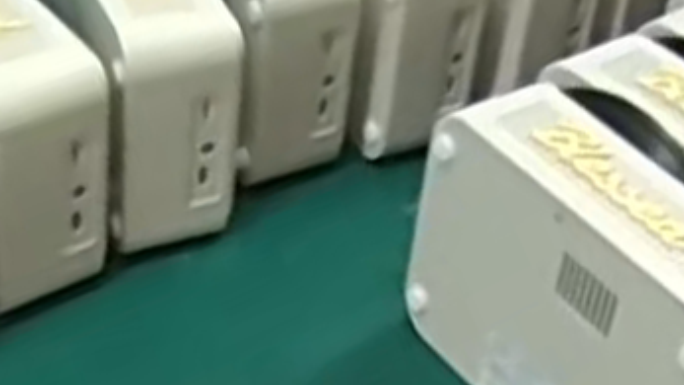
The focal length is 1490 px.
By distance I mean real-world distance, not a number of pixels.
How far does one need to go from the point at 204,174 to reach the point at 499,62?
0.138 meters

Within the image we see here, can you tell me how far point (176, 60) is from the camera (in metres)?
0.505

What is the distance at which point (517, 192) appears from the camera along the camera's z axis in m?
0.464

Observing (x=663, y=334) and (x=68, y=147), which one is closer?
(x=663, y=334)

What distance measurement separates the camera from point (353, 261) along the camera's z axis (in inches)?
22.22

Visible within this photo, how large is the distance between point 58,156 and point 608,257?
0.606 ft

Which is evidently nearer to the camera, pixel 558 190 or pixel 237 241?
pixel 558 190

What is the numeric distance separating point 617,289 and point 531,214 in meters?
0.039

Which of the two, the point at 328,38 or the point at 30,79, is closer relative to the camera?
the point at 30,79

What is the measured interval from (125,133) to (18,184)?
0.041 m

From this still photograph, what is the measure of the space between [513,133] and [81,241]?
158 millimetres

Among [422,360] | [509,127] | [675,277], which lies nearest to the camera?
[675,277]

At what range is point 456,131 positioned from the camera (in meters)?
0.481

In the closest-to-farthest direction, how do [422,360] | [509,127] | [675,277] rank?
[675,277] < [509,127] < [422,360]

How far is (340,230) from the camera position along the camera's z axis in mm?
577

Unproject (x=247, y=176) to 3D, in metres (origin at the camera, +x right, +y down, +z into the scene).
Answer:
(-0.036, -0.006, 0.575)

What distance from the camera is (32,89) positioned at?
47.7 centimetres

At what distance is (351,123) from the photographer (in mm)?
600

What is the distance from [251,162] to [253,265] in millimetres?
42

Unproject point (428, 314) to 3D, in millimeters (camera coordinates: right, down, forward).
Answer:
(31, 43, 529)

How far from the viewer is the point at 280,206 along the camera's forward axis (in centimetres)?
58.2

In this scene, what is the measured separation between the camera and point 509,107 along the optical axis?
48.0cm

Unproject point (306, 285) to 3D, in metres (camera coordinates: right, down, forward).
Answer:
(-0.013, 0.034, 0.552)
